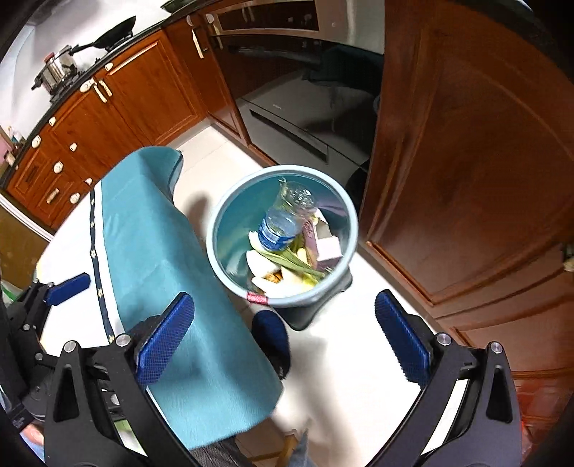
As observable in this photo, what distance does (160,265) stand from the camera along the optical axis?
0.882 feet

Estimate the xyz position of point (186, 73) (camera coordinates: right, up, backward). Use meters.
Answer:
(-0.514, 0.837, -0.856)

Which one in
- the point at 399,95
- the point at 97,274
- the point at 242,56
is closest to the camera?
the point at 399,95

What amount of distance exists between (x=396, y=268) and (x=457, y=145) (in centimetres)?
42.1

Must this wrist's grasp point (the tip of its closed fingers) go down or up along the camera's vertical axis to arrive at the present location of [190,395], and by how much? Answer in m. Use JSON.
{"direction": "down", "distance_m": 0.150}

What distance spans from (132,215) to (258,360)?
319mm

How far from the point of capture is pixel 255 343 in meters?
0.320

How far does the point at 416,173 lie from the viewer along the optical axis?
0.970 ft

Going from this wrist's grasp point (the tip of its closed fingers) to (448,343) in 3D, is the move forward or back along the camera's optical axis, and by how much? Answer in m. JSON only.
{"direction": "back", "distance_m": 0.072}

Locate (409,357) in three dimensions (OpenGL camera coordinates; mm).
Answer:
(48, -48, -65)

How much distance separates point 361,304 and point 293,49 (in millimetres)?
703

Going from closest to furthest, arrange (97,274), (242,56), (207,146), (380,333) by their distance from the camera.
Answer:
(97,274)
(242,56)
(380,333)
(207,146)

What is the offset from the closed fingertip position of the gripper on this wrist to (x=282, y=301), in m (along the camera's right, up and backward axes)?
(-0.004, -0.054, -0.152)

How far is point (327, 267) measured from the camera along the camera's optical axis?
396mm

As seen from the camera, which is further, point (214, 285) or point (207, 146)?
point (207, 146)

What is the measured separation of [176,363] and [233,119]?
87.6 cm

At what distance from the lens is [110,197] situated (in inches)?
14.70

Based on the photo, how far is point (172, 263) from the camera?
27.4 centimetres

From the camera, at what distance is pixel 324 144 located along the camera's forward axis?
1.528 feet

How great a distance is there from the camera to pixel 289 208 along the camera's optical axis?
35.5cm

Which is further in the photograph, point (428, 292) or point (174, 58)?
point (174, 58)

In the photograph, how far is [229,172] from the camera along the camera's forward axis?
3.323ft

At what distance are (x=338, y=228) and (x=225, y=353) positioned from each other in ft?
0.899

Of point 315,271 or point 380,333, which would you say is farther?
point 380,333

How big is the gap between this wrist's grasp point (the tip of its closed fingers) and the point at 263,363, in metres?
0.222

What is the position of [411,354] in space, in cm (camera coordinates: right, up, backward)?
(4.8, -4.6, -6.5)

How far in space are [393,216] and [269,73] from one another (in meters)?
0.424
